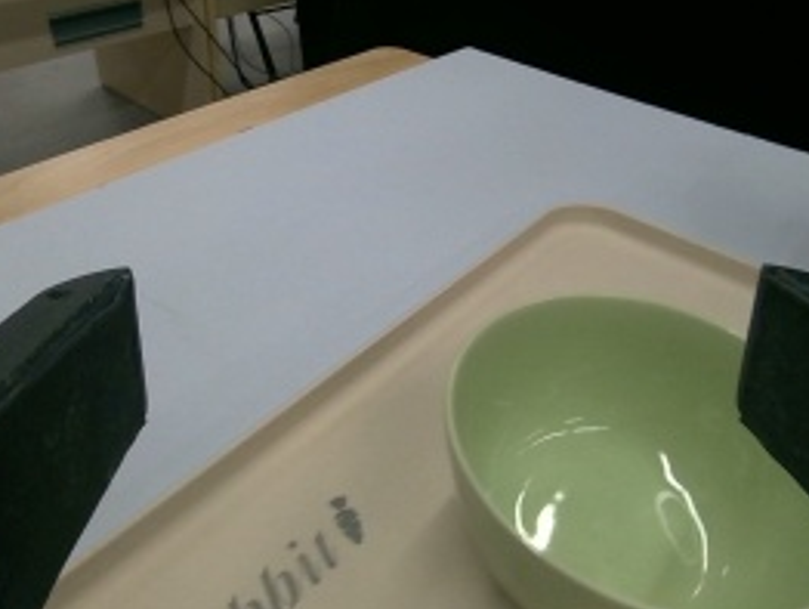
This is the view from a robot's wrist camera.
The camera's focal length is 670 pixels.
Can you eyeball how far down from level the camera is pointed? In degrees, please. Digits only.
39

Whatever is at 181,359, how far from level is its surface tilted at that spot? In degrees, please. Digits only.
0

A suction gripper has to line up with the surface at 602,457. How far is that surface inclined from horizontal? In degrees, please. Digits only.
44

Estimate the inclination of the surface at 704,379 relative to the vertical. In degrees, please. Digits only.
19

